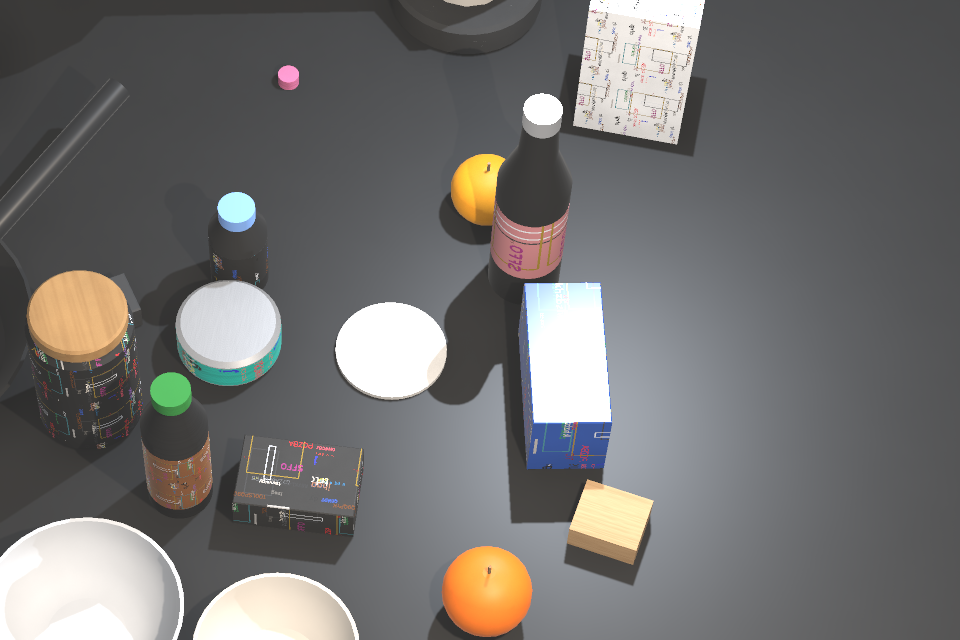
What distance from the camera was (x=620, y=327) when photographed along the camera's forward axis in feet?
7.04

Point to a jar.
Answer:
[84, 359]

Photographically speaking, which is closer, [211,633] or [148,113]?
[211,633]

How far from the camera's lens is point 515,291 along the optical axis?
213.7 cm

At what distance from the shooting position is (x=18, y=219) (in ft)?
6.99

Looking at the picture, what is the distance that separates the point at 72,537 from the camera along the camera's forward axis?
1.98 metres

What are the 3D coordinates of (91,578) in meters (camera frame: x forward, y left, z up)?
(1.990, 0.299, -0.199)

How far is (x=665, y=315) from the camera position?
2.15m

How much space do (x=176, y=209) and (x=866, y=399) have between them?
598mm

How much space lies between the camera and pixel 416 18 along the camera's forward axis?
2.27 metres

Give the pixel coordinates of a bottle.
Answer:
(176, 448)

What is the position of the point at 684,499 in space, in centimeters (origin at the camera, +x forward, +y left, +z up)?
(206.2, -16.3, -14.3)

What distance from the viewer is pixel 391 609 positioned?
199.8 cm

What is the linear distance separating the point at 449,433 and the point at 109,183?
1.227 ft

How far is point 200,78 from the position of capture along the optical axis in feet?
7.42

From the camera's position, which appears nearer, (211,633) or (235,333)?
(211,633)

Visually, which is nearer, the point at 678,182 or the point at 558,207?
the point at 558,207

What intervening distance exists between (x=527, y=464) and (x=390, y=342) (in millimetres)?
159

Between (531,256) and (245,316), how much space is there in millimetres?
236
